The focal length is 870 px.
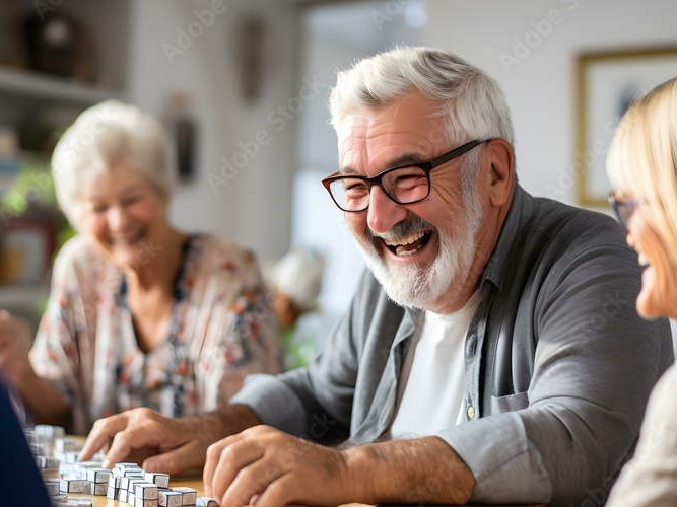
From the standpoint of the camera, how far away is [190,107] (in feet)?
15.9

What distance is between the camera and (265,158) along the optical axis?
5357 mm

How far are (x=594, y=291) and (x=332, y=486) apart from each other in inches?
21.0

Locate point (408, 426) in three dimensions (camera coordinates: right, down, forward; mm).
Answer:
(133, 329, 1647)

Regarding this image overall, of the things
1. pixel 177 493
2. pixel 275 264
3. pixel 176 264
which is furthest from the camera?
pixel 275 264

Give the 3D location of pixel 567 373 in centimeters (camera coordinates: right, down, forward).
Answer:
(33, 18, 127)

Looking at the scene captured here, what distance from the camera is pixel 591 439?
1.20m

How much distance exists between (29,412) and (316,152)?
3370mm

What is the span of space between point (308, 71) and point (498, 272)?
407 cm

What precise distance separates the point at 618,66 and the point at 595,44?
0.14m

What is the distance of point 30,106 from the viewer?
14.1ft

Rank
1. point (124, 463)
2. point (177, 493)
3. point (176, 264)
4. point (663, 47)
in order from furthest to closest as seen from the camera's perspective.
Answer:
point (663, 47)
point (176, 264)
point (124, 463)
point (177, 493)

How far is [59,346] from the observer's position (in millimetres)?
2507

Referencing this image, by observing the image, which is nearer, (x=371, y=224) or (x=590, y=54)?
(x=371, y=224)

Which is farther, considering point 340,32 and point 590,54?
point 340,32

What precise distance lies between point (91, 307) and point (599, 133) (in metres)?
2.34

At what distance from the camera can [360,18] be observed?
531 cm

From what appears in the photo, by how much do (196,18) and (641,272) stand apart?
3.94 m

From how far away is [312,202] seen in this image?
547 cm

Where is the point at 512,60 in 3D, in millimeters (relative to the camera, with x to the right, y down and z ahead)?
(777, -866, 3890)

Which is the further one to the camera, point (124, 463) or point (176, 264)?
point (176, 264)

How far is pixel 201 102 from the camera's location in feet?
16.2

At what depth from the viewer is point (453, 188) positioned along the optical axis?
1.57 m
